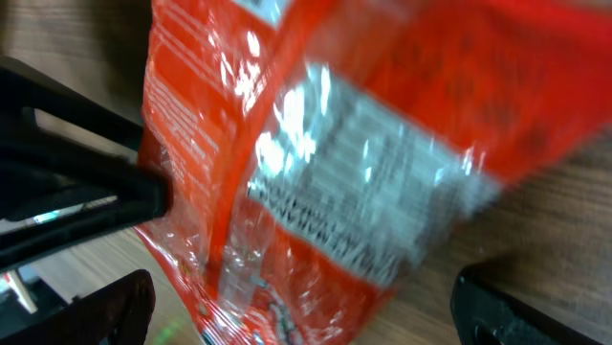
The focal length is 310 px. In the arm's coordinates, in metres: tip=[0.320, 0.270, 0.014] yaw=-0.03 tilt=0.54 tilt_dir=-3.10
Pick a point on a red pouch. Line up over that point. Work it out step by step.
Red pouch: at (406, 102)
Spot straight below the gripper: (302, 285)
Gap right in the picture ≈ 0.021 m
Gap up in the picture ≈ 0.058 m
Picture right, in the arm's axes = (cos(yaw), sin(yaw)) = (cos(-0.03), sin(-0.03)) = (1.000, -0.030)
Picture up, in the arm's axes = (-sin(yaw), cos(yaw)) = (0.030, 1.000)
Move = gap right × picture right + gap up × picture up = 0.021 × (1.000, -0.030) + 0.058 × (0.030, 1.000) = (0.023, 0.057) m
New position = tip + move = (0.320, 0.270) + (0.023, 0.057) = (0.343, 0.327) m
Distance to move = √(0.023² + 0.057²) = 0.061 m
Lined up before the move (within 0.02 m)? 0.061 ≥ 0.02, so no
